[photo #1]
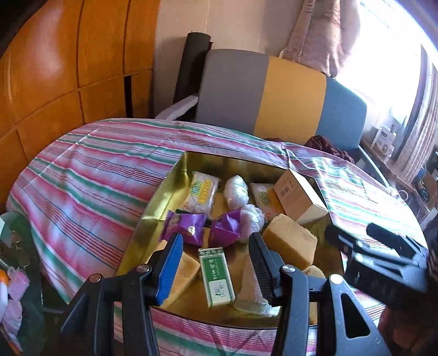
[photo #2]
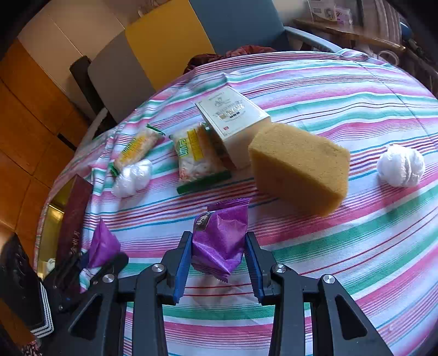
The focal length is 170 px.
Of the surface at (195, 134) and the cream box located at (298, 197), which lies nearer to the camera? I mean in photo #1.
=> the cream box located at (298, 197)
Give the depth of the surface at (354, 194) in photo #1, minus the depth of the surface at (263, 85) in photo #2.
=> 145 mm
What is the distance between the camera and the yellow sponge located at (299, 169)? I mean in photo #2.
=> roughly 106 mm
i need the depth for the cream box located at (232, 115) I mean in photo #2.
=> roughly 156 mm
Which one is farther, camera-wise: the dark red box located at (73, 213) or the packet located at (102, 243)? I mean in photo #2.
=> the dark red box
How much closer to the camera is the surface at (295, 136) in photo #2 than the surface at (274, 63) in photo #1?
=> 620 mm
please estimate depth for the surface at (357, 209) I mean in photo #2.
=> roughly 115 mm
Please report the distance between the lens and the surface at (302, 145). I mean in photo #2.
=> roughly 109 mm
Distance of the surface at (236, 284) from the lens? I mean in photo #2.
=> roughly 127 mm
